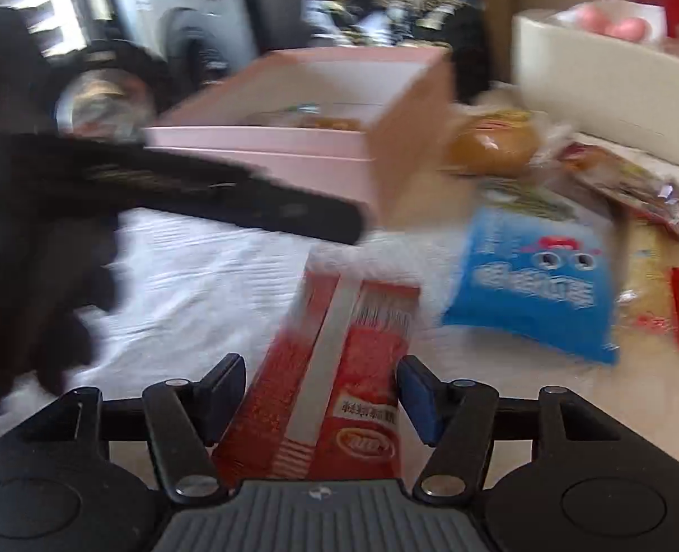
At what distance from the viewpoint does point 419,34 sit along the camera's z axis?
39.2cm

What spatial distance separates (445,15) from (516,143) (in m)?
0.205

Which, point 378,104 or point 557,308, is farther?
point 378,104

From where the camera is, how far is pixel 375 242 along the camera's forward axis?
0.261m

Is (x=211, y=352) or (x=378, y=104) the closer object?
(x=211, y=352)

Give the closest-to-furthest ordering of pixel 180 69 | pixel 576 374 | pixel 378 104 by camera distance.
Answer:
1. pixel 576 374
2. pixel 378 104
3. pixel 180 69

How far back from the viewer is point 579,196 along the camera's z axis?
232 mm

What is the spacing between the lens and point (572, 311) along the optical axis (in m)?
0.179

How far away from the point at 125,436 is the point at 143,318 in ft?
0.592

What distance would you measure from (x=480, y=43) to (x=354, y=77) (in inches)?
5.52

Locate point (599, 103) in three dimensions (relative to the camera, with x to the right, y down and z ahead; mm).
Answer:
(233, -150, 294)

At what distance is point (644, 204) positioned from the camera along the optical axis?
20.7cm

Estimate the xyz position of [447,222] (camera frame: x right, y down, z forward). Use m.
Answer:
(0.071, -0.034, 0.265)

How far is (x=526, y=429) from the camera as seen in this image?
82mm

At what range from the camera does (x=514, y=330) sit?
0.182 m

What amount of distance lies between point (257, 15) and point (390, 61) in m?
0.569

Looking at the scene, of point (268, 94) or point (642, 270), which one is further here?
point (268, 94)

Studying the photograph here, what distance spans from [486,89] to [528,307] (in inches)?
12.72

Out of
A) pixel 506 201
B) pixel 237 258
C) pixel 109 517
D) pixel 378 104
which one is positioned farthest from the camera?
pixel 378 104

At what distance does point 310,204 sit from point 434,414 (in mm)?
81

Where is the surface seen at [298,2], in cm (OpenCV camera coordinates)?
(-7.2, -50.9, 65.4)

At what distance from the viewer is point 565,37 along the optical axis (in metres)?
0.277

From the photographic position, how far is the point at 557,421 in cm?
7.3
